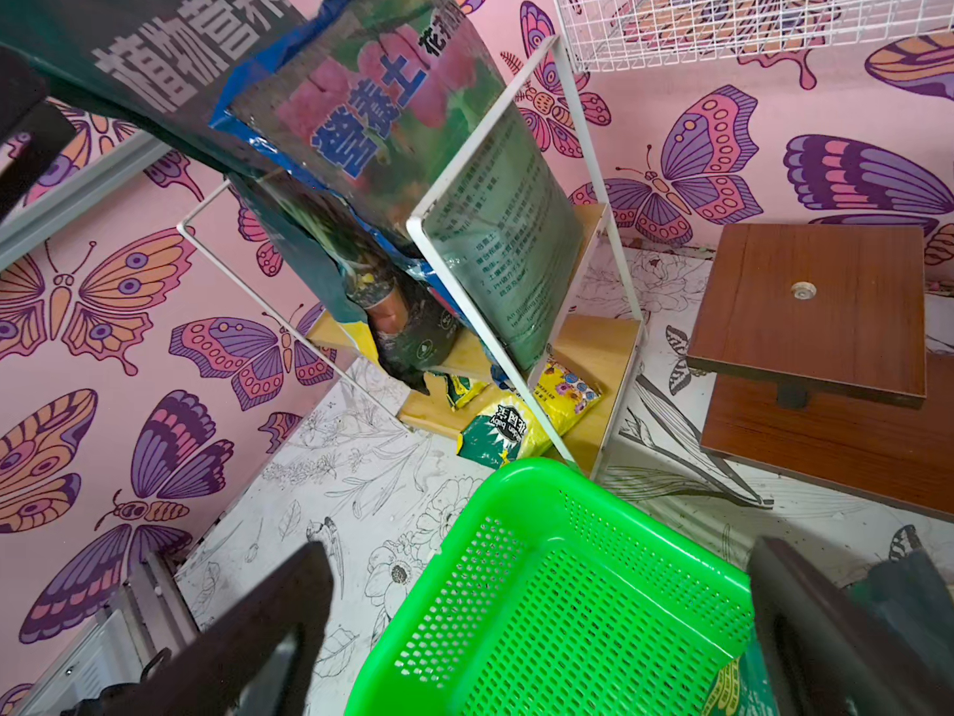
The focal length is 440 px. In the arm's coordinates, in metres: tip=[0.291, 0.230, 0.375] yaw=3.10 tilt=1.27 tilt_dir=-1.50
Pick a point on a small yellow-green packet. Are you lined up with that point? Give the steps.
Small yellow-green packet: at (502, 436)
Going straight down, the gripper lands: below the image
Offset right in the image ≈ -0.155 m
Offset up in the image ≈ 0.228 m
Image right, in the arm's axes = (cos(yaw), sin(yaw)) = (cos(3.10), sin(3.10)) = (-0.999, 0.042)
Image up, in the arm's axes = (-sin(yaw), cos(yaw)) = (-0.042, -0.999)
Move = offset right × image right + offset up × image up = -0.155 × (-0.999, 0.042) + 0.228 × (-0.042, -0.999) = (0.145, -0.234) m
New position = tip + move = (0.291, 0.230) + (0.145, -0.234) = (0.436, -0.004) m
Length of the move = √(0.145² + (-0.234)²) = 0.275 m
Lined up (within 0.02 m)? 0.275 ≥ 0.02, so no
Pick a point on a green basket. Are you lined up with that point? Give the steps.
Green basket: at (568, 608)
Going straight down, the gripper lands: below the image
Offset right in the image ≈ -0.103 m
Offset up in the image ≈ 0.082 m
Image right, in the arm's axes = (cos(yaw), sin(yaw)) = (cos(3.10), sin(3.10)) = (-0.999, 0.042)
Image up, in the arm's axes = (-sin(yaw), cos(yaw)) = (-0.042, -0.999)
Move = offset right × image right + offset up × image up = -0.103 × (-0.999, 0.042) + 0.082 × (-0.042, -0.999) = (0.099, -0.086) m
New position = tip + move = (0.291, 0.230) + (0.099, -0.086) = (0.390, 0.144) m
Length of the move = √(0.099² + (-0.086)²) = 0.131 m
Lined up (within 0.02 m)? 0.131 ≥ 0.02, so no
